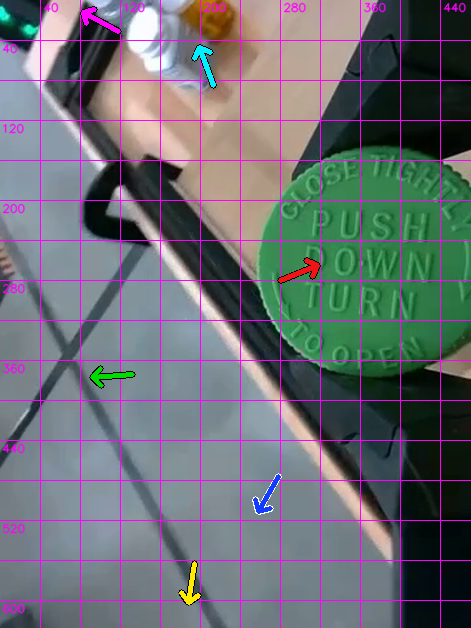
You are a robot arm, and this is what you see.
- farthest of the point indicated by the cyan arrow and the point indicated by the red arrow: the point indicated by the cyan arrow
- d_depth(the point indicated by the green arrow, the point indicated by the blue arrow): 46.2 cm
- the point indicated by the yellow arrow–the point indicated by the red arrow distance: 178.5 cm
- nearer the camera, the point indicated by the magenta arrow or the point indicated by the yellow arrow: the point indicated by the magenta arrow
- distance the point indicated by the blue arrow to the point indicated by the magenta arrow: 132.1 cm
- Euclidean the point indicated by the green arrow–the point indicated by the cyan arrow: 160.0 cm
